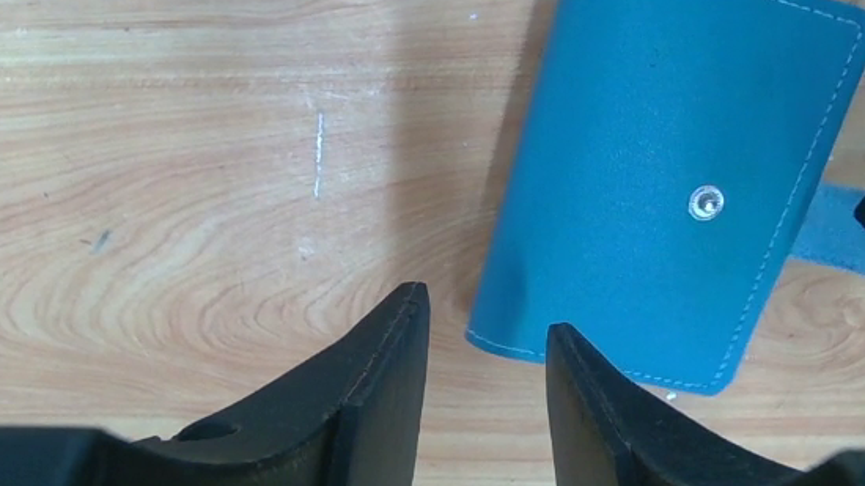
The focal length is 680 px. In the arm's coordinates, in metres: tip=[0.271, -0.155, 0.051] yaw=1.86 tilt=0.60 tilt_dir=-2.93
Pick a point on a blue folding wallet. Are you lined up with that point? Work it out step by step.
Blue folding wallet: at (702, 71)
Spot straight below the gripper: (473, 285)
Gap right in the picture: about 0.051 m
Gap up in the picture: about 0.057 m
Picture right, in the arm's axes = (cos(yaw), sin(yaw)) = (cos(1.86), sin(1.86)) = (-0.285, 0.958)
Picture up, in the arm's axes = (-sin(yaw), cos(yaw)) = (-0.958, -0.285)
Move = gap right * picture right + gap up * picture up = 0.051 * (-0.285, 0.958) + 0.057 * (-0.958, -0.285) = (-0.069, 0.033) m
Goal = tip + move = (0.271, -0.155) + (-0.069, 0.033) = (0.202, -0.122) m
Length of the move = sqrt((-0.069)^2 + 0.033^2) = 0.076 m
Lined up (within 0.02 m)? 0.076 >= 0.02, so no
